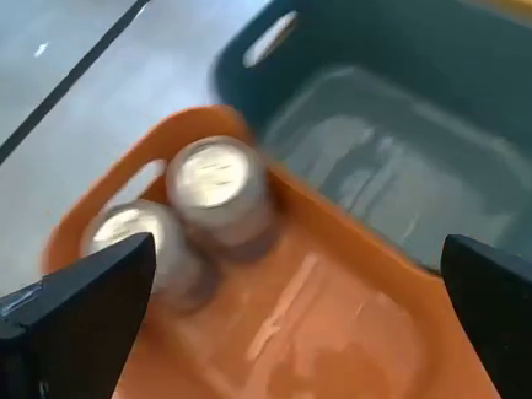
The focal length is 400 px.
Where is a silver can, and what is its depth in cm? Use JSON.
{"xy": [216, 187], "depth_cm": 27.1}
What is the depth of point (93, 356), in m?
0.077
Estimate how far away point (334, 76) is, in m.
0.442
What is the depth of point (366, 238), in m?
0.293
